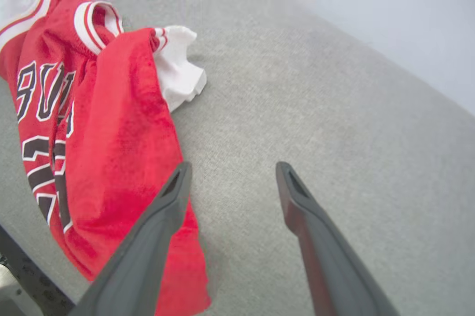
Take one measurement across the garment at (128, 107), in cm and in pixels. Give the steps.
Real size ≈ 19.5 cm
Endpoints: (20, 147), (206, 80)
Apparent size = √((206 - 20)² + (147 - 80)²) = 198 px
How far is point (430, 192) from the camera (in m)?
0.25
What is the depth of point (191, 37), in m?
0.23
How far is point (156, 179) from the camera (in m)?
0.17
